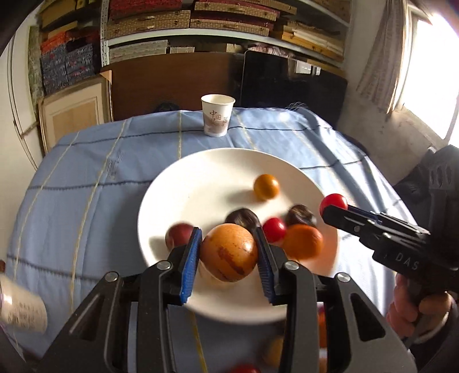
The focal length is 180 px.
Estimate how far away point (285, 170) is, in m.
0.28
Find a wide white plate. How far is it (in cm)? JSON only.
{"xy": [178, 184], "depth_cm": 24.8}
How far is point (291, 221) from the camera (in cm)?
21.9
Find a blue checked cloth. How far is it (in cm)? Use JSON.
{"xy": [86, 178], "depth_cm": 25.7}
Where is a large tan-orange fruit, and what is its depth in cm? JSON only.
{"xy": [229, 252], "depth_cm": 9.7}
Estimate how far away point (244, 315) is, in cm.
12.7
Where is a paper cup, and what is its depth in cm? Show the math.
Location: (217, 118)
Edges: (202, 115), (231, 115)
Apparent size = 231 - 202 = 29 px
Real size ~ 6.1 cm
Depth = focal length * real size / apparent size = 180 * 6.1 / 29 = 37.9 cm
